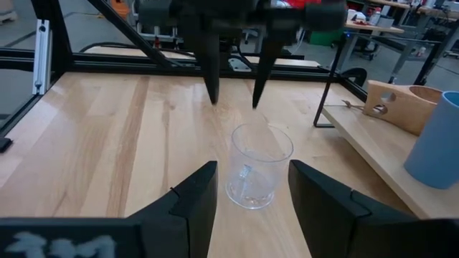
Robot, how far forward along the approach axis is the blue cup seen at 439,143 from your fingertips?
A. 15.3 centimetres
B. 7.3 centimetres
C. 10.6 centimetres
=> A
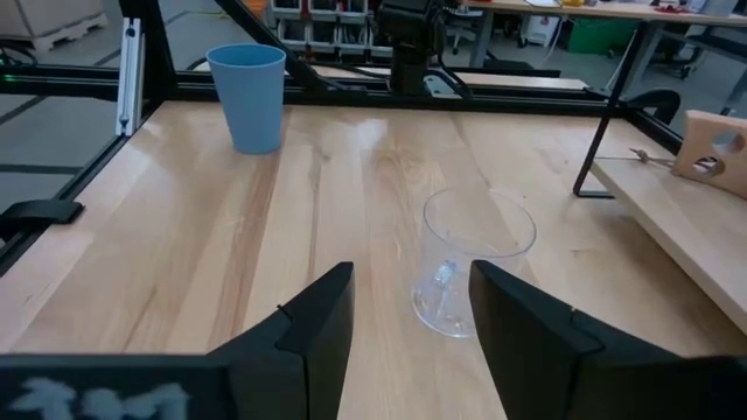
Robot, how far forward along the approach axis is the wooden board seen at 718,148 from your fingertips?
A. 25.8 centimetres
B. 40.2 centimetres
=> A
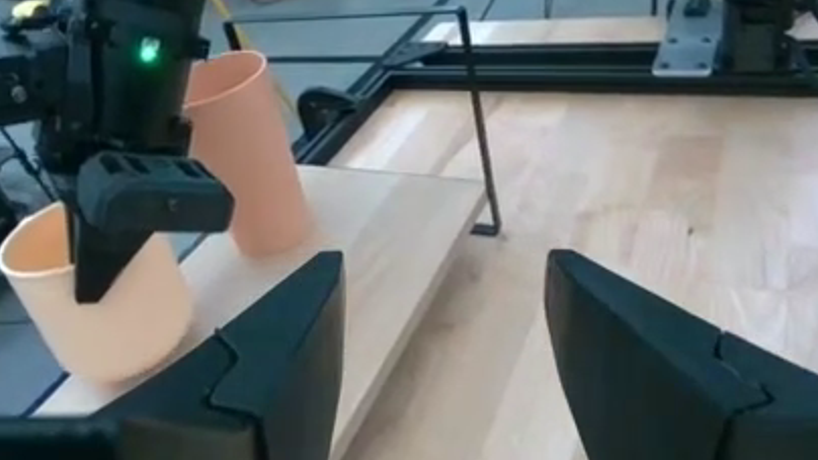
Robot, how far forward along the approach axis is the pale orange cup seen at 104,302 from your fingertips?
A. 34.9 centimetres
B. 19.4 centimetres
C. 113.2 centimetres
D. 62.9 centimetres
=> B
